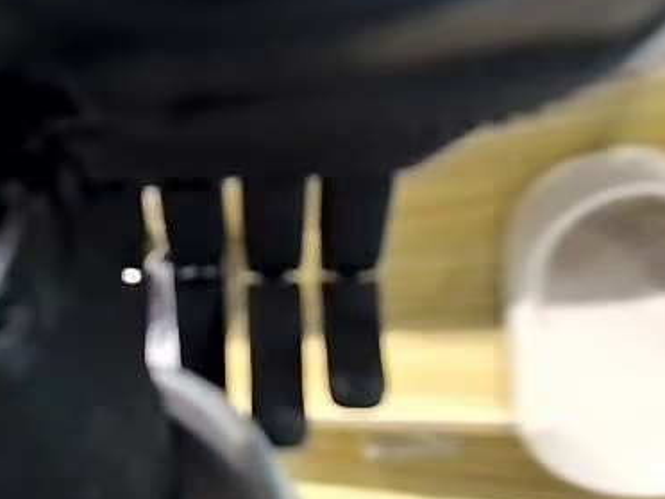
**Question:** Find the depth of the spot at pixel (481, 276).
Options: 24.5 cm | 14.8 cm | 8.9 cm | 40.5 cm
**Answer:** 40.5 cm

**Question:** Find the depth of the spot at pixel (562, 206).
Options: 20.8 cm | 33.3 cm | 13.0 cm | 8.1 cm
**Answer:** 33.3 cm

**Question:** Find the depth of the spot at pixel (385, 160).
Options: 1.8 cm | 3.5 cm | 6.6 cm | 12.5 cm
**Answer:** 6.6 cm

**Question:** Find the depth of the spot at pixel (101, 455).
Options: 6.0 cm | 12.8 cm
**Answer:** 6.0 cm

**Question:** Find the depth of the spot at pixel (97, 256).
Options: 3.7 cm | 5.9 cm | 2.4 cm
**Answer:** 5.9 cm

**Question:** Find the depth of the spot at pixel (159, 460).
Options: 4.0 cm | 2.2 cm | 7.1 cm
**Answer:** 7.1 cm

